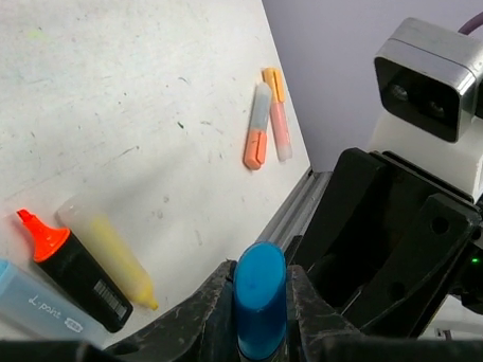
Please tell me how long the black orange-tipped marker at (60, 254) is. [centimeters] ~9.9cm
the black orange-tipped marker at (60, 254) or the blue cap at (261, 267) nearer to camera the blue cap
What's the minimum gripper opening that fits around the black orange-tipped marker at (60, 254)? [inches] ~1.0in
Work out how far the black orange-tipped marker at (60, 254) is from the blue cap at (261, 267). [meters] ~0.159m
